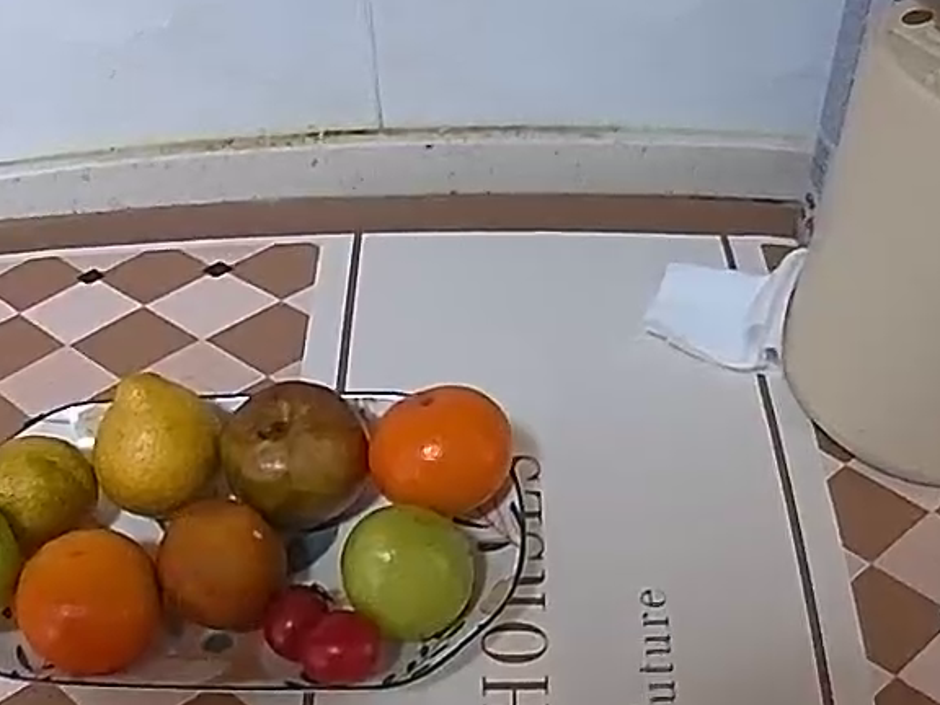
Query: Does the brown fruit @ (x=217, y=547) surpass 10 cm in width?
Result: no
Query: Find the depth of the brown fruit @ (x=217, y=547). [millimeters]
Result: 401 mm
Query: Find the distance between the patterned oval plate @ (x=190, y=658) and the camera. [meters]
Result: 0.422 m
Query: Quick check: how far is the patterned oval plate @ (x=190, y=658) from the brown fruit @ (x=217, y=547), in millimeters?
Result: 57 mm
